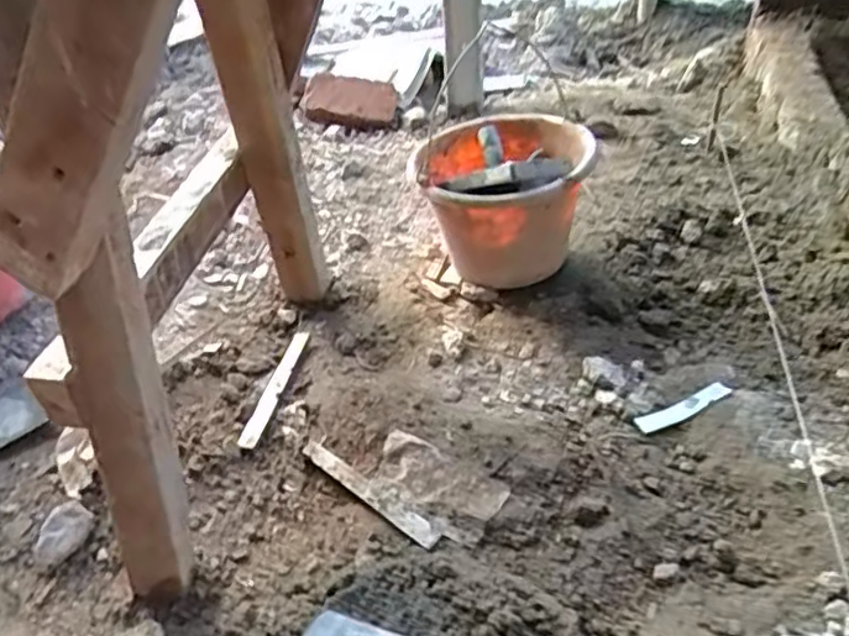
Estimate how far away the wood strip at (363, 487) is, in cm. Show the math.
Endpoints: (307, 442), (437, 543)
Real size ≈ 17.4 cm
Size in the image = √((437 - 307)² + (543 - 442)²) = 165 px
Focal length ≈ 720 px
Depth = focal length × real size / size in the image = 720 × 17.4 / 165 = 75.9 cm
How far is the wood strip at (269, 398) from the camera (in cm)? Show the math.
Endpoints: (304, 331), (243, 450)
Real size ≈ 16.5 cm
Size in the image = √((304 - 243)² + (450 - 331)²) = 134 px
Depth = focal length × real size / size in the image = 720 × 16.5 / 134 = 88.7 cm
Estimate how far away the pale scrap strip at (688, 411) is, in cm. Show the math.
Endpoints: (638, 429), (731, 388)
Real size ≈ 11.4 cm
Size in the image = √((731 - 638)² + (429 - 388)²) = 102 px
Depth = focal length × real size / size in the image = 720 × 11.4 / 102 = 80.5 cm
